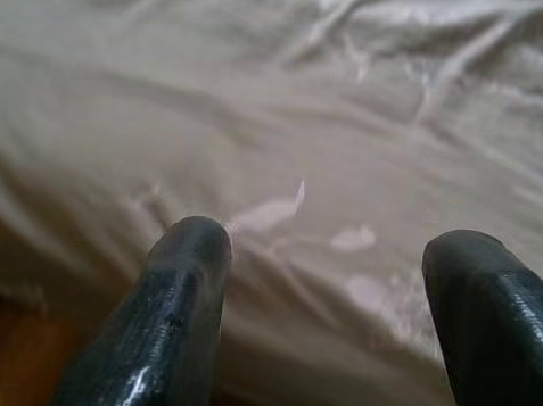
The range from the camera to pixel (167,338) is 6.0 centimetres.
The scene depth at pixel (80,192) is 34.4 centimetres.
Of pixel (500,354) and pixel (271,133), the one sitting further away is pixel (271,133).
From the look of it, pixel (92,85) is 38.3 centimetres from the camera.
Seen from the camera, pixel (449,157) lies at a depth of 35.7 centimetres.
Seen from the camera, pixel (245,357) lies at a depth of 33.6 centimetres.
